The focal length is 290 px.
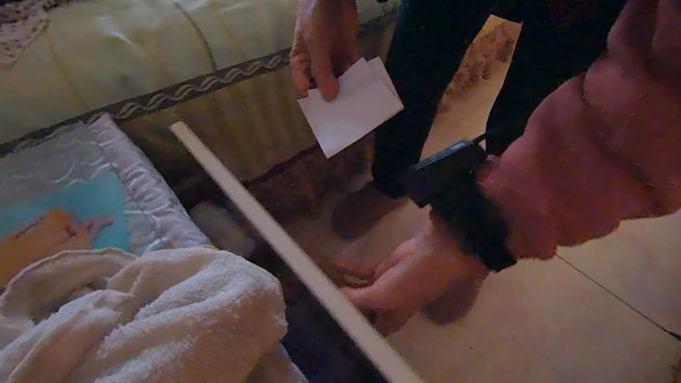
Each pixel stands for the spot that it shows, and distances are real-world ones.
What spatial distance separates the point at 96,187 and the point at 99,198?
1.4 cm

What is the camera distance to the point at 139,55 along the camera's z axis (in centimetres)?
34.6

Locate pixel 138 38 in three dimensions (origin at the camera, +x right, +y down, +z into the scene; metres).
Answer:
(-0.245, -0.186, 0.354)

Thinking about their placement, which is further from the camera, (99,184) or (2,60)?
(2,60)

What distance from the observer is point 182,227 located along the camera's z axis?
22.7 centimetres

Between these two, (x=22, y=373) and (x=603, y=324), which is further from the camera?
(x=603, y=324)

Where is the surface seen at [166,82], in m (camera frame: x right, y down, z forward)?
(-0.211, -0.132, 0.352)

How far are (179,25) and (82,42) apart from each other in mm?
105

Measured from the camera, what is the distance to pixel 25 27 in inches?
12.57

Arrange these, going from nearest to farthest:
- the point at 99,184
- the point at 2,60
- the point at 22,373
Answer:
the point at 22,373
the point at 99,184
the point at 2,60

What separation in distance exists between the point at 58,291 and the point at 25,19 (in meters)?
0.354

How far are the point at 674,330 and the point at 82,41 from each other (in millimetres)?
1126

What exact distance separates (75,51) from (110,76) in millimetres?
47

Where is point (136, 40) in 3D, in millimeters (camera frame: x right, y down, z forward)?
(-246, -182, 352)

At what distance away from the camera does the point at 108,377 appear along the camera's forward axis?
4.53 inches

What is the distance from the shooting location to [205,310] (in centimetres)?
13.7

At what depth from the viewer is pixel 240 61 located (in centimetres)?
40.0

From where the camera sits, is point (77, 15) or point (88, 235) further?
point (77, 15)

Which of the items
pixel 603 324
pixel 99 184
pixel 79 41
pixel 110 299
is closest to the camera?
pixel 110 299

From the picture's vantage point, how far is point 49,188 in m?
0.242

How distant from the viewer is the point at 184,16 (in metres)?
0.371

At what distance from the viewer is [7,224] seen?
220 millimetres
